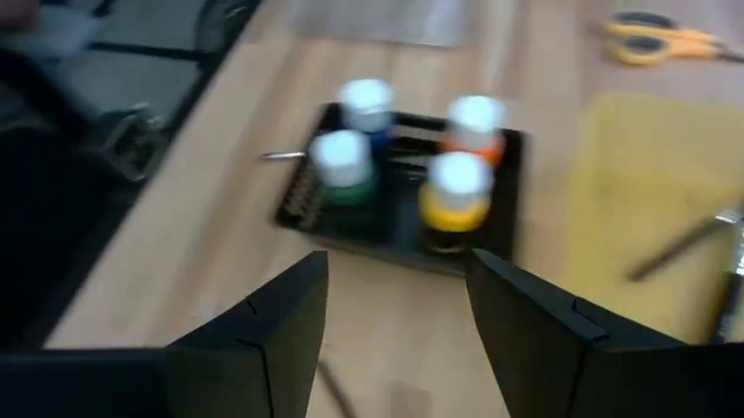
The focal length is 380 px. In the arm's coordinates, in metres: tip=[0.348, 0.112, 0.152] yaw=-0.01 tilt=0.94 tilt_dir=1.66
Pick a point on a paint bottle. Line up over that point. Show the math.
Paint bottle: at (456, 189)
Where the gripper would land: (420, 369)
Gap right in the image ≈ 0.025 m
Gap up in the image ≈ 0.068 m
Image right, in the arm's axes = (cos(yaw), sin(yaw)) = (cos(-0.01), sin(-0.01)) = (1.000, -0.010)
Image up, in the arm's axes = (-sin(yaw), cos(yaw)) = (0.010, 1.000)
Move = gap right · image right + gap up · image up = 0.025 · (1.000, -0.010) + 0.068 · (0.010, 1.000) = (0.026, 0.068) m
New position = tip + move = (0.348, 0.112) + (0.026, 0.068) = (0.374, 0.180) m
Distance to move = √(0.026² + 0.068²) = 0.073 m
Lined up already (within 0.02 m)? 0.073 ≥ 0.02, so no
